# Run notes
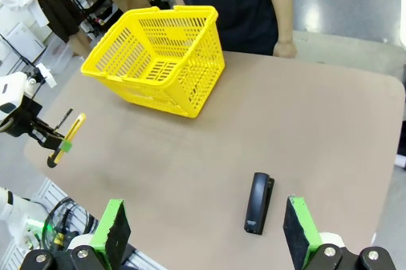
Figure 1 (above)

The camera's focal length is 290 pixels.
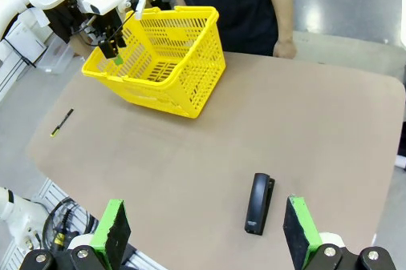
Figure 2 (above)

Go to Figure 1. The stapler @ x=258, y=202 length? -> Looks like 4.7 inches.
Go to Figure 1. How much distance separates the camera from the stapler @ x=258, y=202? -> 20.6 inches or so.
